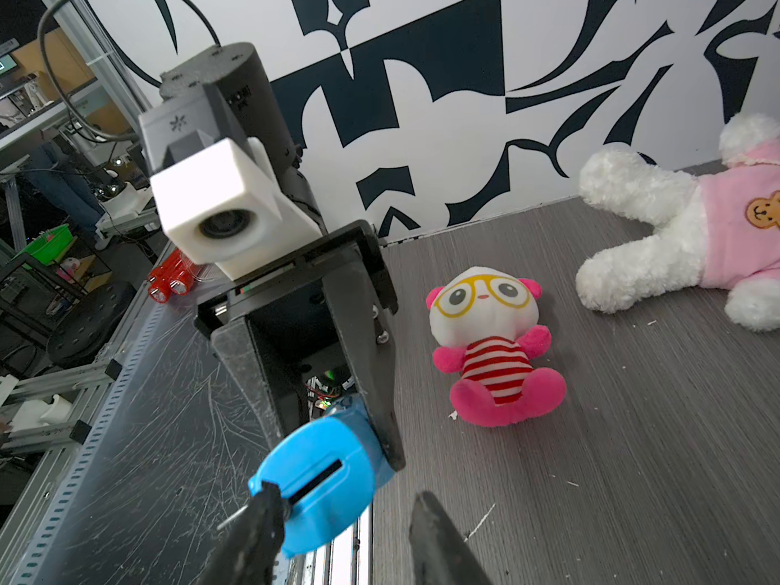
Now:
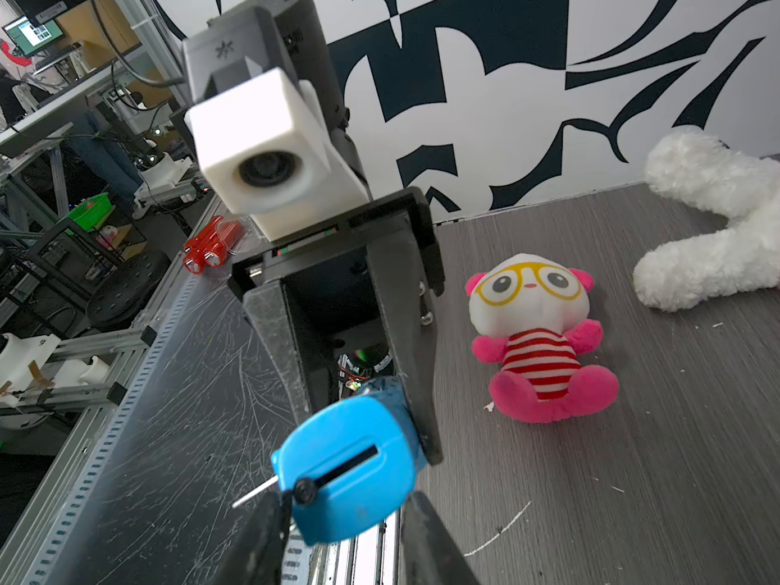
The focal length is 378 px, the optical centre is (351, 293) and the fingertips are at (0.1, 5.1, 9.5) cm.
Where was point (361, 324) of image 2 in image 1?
[325, 348]
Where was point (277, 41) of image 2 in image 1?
[225, 112]
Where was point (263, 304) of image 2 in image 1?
[230, 341]
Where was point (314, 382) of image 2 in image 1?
[284, 408]
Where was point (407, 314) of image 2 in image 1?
[363, 336]
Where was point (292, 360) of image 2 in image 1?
[261, 391]
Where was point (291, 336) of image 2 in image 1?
[259, 368]
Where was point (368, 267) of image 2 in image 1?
[325, 297]
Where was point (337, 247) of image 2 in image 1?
[295, 282]
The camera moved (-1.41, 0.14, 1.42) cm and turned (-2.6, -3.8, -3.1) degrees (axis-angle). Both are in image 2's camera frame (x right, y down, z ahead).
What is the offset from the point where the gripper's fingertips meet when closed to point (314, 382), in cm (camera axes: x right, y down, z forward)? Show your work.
Same point in image 1: (284, 408)
Lens distortion: small
Corrected for the turn = (284, 408) rotated by (2.6, 3.8, 3.1) degrees = (305, 385)
Disparity in x = 305 − 314 = -9 px, too small to triangulate
Depth ≈ 16.8 cm
Right of the camera ≈ -1.6 cm
Down from the camera ≈ 3.7 cm
Offset = (right, down, depth) − fingertips = (-1.6, 3.7, 16.8) − (0.1, 5.1, 9.5) = (-1.7, -1.4, 7.3) cm
Is that point where the fingertips would close? no
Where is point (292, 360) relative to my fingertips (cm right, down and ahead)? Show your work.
Same point in image 1: (261, 391)
Lens distortion: small
Corrected for the turn = (261, 391) rotated by (2.6, 3.8, 3.1) degrees = (283, 367)
Disparity in x = 283 − 292 = -9 px, too small to triangulate
Depth ≈ 15.5 cm
Right of the camera = (x − centre x) × depth ÷ focal length = (292 − 351) × 15.5 ÷ 378 = -2.4 cm
Down from the camera = (y − centre y) × depth ÷ focal length = (360 − 293) × 15.5 ÷ 378 = 2.7 cm
Offset = (right, down, depth) − fingertips = (-2.4, 2.7, 15.5) − (0.1, 5.1, 9.5) = (-2.5, -2.4, 6.0) cm
Is that point where the fingertips would close? no
